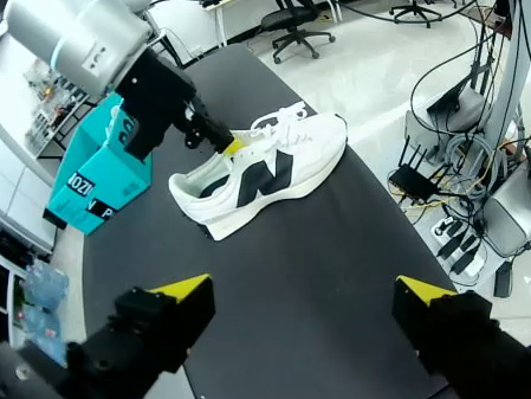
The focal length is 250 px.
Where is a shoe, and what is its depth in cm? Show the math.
Location: (290, 156)
Endpoints: (244, 132), (279, 199)
Apparent size = sqrt((279 - 244)^2 + (199 - 132)^2) = 76 px
Real size: about 11.4 cm
Distance from the camera = focal length * real size / apparent size = 250 * 11.4 / 76 = 37.5 cm
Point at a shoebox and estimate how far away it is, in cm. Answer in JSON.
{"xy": [101, 178], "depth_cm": 42.3}
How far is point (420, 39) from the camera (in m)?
1.949
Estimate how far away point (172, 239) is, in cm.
41.5
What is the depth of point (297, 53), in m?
2.247
